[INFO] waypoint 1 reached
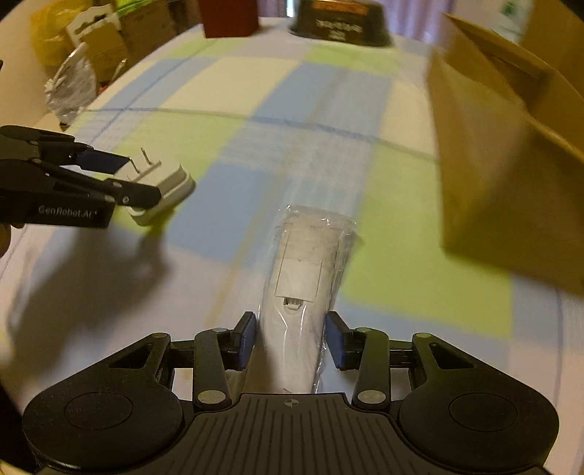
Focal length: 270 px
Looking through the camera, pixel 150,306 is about 17cm away.
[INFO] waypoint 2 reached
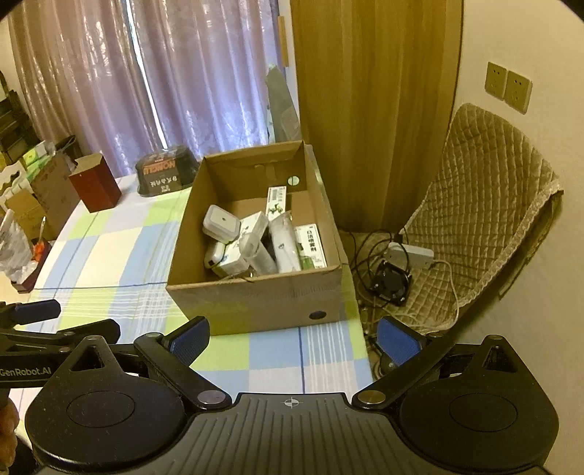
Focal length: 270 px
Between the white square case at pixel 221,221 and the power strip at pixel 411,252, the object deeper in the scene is the power strip.
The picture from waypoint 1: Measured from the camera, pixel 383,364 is 7cm away.
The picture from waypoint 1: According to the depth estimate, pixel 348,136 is 25cm from the camera.
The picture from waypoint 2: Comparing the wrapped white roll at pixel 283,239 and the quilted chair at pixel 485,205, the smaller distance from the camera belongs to the wrapped white roll.
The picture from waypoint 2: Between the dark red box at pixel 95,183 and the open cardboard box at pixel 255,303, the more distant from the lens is the dark red box.
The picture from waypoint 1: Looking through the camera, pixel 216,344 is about 9cm away.
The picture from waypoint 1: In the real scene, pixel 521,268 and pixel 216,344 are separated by 24cm, point to point.
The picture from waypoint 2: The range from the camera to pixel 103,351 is 7cm.
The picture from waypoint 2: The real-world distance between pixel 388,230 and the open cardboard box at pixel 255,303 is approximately 87cm.
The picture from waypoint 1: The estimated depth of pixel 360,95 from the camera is 30cm.
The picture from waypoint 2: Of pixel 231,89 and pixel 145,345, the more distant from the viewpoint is pixel 231,89.
